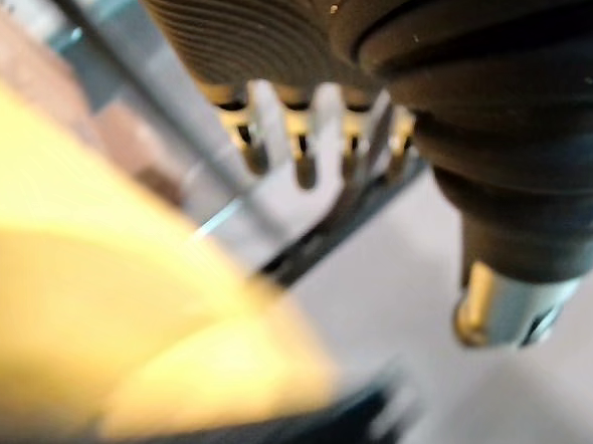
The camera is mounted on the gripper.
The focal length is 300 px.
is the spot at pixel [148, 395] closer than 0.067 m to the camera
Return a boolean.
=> False
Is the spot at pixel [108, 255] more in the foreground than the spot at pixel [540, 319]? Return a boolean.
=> False
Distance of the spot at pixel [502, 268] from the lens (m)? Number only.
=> 0.067
